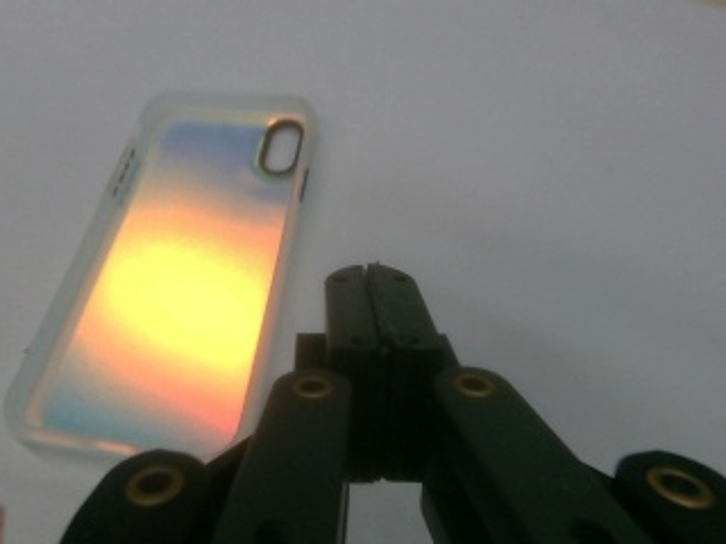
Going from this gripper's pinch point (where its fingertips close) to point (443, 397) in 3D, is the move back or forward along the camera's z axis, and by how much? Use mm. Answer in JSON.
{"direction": "back", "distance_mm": 43}

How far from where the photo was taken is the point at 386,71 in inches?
9.76

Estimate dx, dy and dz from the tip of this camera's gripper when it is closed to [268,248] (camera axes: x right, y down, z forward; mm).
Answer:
(-35, -16, 74)

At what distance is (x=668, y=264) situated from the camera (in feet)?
0.634

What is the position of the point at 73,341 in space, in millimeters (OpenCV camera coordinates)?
(-99, 24, 161)

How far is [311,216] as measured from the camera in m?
0.196

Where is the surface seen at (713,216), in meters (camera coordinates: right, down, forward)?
(0.139, -0.022, 0.207)

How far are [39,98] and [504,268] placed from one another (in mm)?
225

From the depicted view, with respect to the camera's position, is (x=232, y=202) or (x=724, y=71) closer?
(x=232, y=202)

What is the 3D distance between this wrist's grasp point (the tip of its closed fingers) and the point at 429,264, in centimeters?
7.9

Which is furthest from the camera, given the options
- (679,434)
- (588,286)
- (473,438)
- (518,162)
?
(518,162)

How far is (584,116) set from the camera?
0.778 feet

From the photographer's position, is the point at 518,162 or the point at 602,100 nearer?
the point at 518,162

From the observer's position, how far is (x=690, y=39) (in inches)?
10.86

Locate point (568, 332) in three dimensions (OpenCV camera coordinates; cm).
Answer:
(7.0, 2.1, 17.5)

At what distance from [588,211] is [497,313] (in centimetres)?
6.4

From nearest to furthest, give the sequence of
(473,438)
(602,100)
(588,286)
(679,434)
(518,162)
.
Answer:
(473,438) < (679,434) < (588,286) < (518,162) < (602,100)

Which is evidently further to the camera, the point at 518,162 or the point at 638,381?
the point at 518,162

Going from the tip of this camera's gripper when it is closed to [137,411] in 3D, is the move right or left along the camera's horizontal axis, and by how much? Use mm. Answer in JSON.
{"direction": "left", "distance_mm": 71}

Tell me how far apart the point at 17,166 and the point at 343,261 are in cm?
14.8

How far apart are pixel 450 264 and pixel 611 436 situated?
0.247 ft

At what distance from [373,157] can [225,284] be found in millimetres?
86

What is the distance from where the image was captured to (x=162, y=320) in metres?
0.168

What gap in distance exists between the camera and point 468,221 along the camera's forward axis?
0.654 ft

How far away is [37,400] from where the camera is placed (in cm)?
15.0

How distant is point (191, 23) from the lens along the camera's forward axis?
10.23 inches
